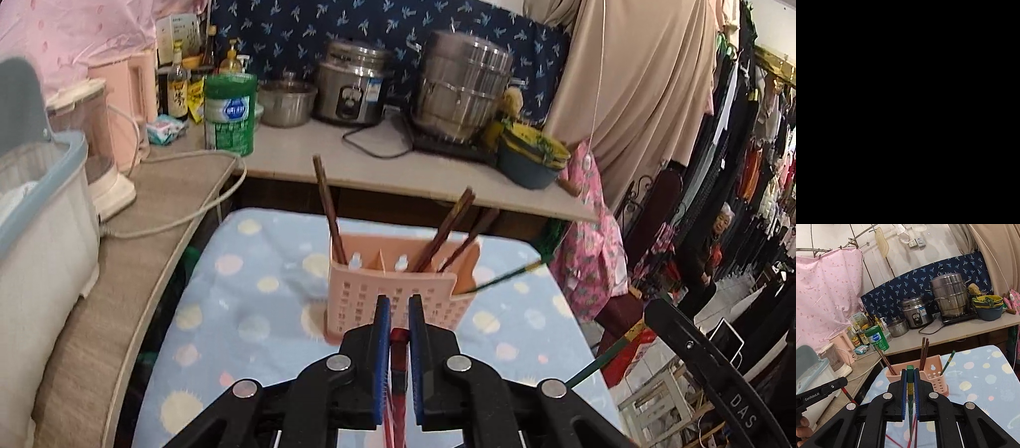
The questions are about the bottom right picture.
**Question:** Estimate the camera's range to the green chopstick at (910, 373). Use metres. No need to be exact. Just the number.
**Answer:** 0.11

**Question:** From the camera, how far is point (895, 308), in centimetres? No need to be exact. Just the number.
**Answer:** 131

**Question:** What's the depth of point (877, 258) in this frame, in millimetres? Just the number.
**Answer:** 1156

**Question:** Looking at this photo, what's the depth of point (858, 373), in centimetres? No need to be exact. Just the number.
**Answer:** 63

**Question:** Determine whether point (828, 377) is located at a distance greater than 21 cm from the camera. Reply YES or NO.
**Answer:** YES.

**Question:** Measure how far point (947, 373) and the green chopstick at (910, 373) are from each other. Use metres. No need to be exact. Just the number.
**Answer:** 0.41

